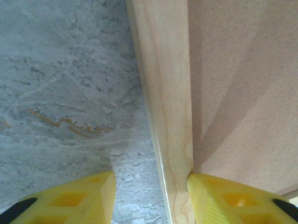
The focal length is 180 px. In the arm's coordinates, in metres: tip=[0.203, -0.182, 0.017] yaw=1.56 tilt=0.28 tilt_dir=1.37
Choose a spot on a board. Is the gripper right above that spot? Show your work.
Board: pixel (242, 84)
Going straight down, the gripper lands at: (150, 170)
Offset right in the picture ≈ 0.045 m
Offset up in the picture ≈ 0.046 m
Picture right, in the arm's axes = (cos(yaw), sin(yaw)) = (cos(1.56), sin(1.56)) = (0.011, 1.000)
Picture up, in the arm's axes = (-sin(yaw), cos(yaw)) = (-1.000, 0.011)
Move = offset right * picture right + offset up * picture up = 0.045 * (0.011, 1.000) + 0.046 * (-1.000, 0.011) = (-0.046, 0.046) m
Goal = tip + move = (0.203, -0.182) + (-0.046, 0.046) = (0.157, -0.136) m
Length of the move = sqrt((-0.046)^2 + 0.046^2) = 0.065 m
Lined up (within 0.02 m)? 0.065 >= 0.02, so no
